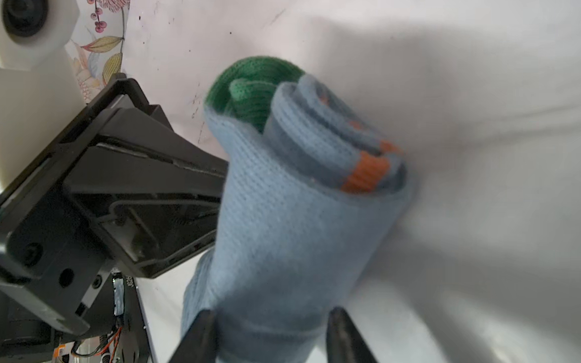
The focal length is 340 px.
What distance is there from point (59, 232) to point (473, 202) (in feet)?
0.457

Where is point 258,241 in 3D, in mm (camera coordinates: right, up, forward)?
(-9, -14, 90)

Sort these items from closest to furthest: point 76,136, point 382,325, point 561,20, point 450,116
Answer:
point 561,20 → point 450,116 → point 382,325 → point 76,136

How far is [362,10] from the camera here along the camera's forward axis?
0.116m

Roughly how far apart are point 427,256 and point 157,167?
9.9 cm

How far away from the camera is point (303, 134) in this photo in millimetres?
86

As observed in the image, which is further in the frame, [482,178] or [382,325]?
[382,325]

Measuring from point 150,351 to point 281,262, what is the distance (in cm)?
30.2

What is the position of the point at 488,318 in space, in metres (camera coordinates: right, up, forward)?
(0.049, -0.031, 0.093)

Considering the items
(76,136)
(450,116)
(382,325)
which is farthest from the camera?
(76,136)

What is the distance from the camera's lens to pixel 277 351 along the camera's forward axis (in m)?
0.103

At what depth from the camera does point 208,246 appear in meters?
0.154

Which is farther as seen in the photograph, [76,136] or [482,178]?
[76,136]

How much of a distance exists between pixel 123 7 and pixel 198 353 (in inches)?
24.53

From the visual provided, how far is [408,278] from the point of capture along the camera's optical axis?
0.111 meters

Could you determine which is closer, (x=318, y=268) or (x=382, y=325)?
(x=318, y=268)

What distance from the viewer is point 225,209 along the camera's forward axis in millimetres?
95

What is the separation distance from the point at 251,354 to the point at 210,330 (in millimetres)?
19

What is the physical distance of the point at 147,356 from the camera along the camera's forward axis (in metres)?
0.333

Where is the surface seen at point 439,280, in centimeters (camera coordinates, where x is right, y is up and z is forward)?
(4.2, -2.5, 10.3)

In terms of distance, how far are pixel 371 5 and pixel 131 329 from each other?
0.364 metres

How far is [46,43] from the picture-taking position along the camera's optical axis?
10.2 centimetres

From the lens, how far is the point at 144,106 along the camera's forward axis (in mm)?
177
